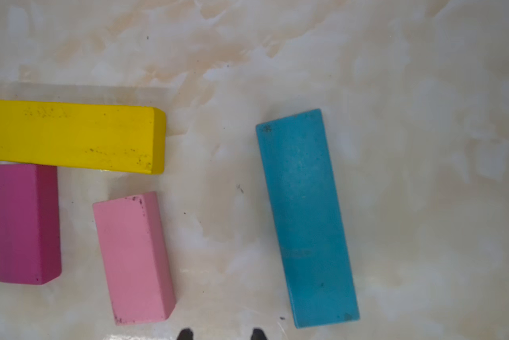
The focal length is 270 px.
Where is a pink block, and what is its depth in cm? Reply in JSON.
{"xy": [23, 184], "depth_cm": 14.1}
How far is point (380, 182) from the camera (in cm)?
13.1
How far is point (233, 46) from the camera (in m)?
0.137
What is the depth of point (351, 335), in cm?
13.8
